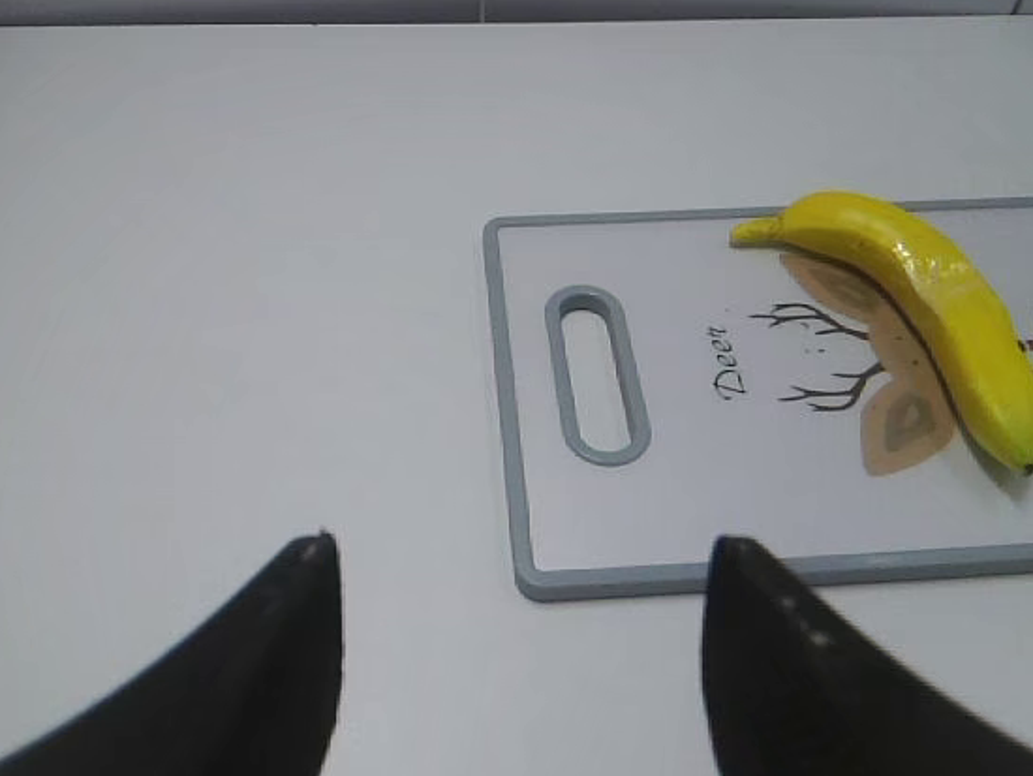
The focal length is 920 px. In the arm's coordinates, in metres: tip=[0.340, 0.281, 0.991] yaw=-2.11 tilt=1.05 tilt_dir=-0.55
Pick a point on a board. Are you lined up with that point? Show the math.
Board: at (519, 408)
Going straight down, the gripper lands: below the picture
Gap right in the picture ≈ 0.010 m
Gap up in the picture ≈ 0.209 m
Picture right, in the arm's axes = (cos(yaw), sin(yaw)) = (cos(-2.11), sin(-2.11)) = (-0.513, -0.858)
Picture up, in the arm's axes = (-sin(yaw), cos(yaw)) = (0.858, -0.513)
Move = gap right × picture right + gap up × picture up = 0.010 × (-0.513, -0.858) + 0.209 × (0.858, -0.513) = (0.174, -0.116) m
Target = tip + move = (0.340, 0.281) + (0.174, -0.116) = (0.514, 0.165) m
Distance to move = √(0.174² + (-0.116)²) = 0.209 m
Lined up (within 0.02 m)? 0.209 ≥ 0.02, so no
